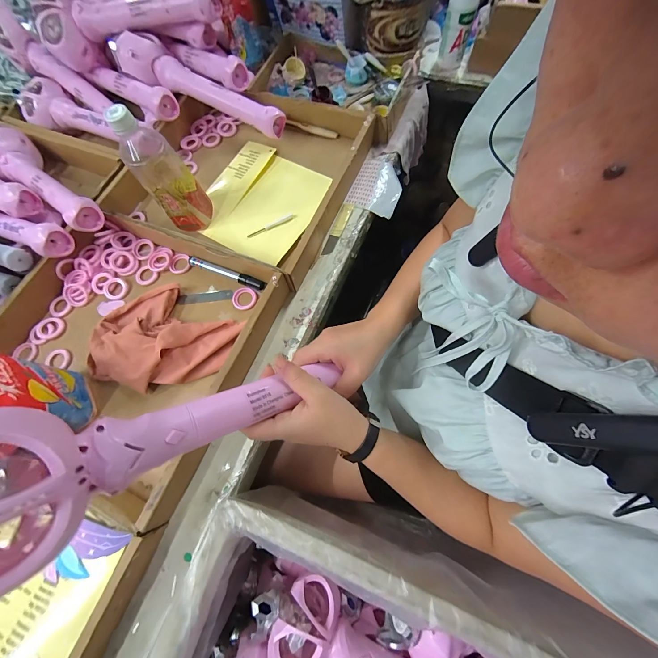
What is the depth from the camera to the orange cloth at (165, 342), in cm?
42.1
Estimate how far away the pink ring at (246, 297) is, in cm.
45.5
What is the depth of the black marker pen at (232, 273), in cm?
46.7
